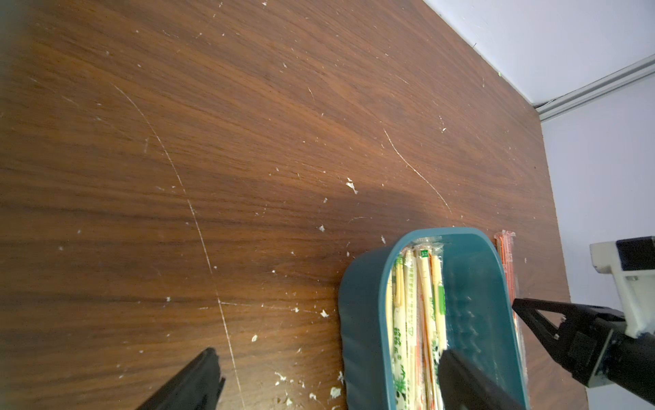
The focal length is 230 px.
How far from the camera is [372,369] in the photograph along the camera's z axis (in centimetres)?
14.1

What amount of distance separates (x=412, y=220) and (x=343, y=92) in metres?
0.151

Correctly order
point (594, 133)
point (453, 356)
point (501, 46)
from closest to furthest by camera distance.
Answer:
point (453, 356) < point (501, 46) < point (594, 133)

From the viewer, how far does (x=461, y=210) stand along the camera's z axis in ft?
1.069

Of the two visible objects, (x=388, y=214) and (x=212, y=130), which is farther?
(x=388, y=214)

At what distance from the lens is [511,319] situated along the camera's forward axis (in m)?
0.216

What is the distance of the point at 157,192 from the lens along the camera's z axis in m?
0.141

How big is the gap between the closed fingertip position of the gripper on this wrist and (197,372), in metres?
0.048

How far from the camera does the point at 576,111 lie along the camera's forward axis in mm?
587

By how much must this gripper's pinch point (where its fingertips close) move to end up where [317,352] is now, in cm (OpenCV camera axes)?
(-0.8, 4.5, 8.3)

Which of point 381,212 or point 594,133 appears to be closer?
point 381,212

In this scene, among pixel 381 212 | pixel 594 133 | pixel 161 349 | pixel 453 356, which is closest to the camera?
pixel 453 356

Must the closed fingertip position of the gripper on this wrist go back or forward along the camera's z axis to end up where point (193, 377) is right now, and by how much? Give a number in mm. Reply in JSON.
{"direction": "back", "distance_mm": 20}

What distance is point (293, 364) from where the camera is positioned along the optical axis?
0.167m

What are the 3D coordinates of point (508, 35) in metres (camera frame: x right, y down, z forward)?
(0.354, -0.341, 0.453)

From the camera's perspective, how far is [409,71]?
31.3 cm

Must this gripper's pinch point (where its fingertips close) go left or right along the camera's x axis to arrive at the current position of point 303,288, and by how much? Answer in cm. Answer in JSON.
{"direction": "left", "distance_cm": 1.9}

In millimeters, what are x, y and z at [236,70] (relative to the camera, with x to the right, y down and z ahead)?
(-72, -110, 181)

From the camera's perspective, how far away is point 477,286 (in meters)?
0.237

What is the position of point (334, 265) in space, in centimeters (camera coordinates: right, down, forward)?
(0.5, 3.7, 19.8)

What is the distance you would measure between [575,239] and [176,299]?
79.6 centimetres

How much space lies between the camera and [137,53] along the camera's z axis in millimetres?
147

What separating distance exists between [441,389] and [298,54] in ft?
0.830

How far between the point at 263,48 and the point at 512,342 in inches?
13.11

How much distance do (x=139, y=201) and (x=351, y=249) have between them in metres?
0.157

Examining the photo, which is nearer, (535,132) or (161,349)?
(161,349)

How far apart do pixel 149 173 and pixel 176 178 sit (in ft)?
0.046
